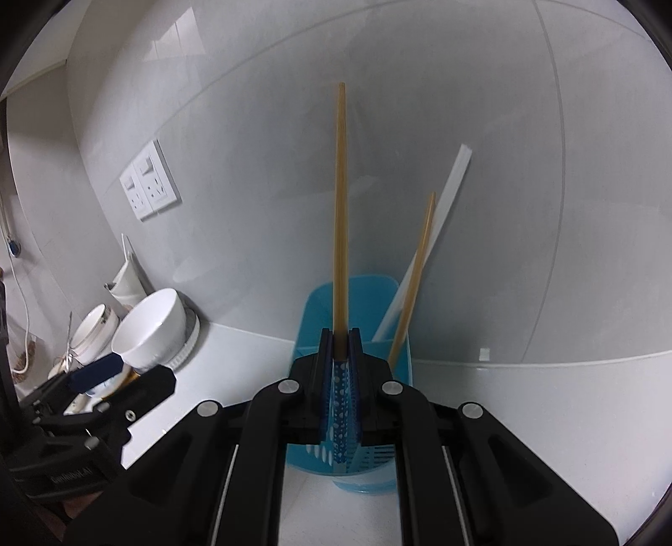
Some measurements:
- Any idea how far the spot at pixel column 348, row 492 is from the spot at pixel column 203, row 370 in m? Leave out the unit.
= 0.292
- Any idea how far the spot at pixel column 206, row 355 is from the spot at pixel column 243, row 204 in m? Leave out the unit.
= 0.285
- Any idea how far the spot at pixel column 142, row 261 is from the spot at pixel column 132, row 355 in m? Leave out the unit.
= 0.227
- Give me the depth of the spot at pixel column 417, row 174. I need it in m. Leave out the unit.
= 0.157
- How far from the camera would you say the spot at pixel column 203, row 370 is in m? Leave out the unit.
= 0.350
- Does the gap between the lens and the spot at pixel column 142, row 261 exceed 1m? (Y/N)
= N
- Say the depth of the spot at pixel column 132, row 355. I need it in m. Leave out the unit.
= 0.297
